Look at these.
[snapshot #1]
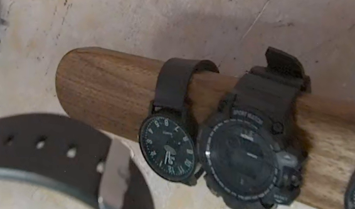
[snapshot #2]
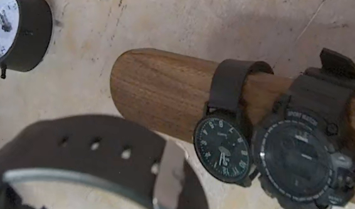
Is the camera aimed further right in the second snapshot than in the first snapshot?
no
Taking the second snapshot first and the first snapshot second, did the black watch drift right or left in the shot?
left
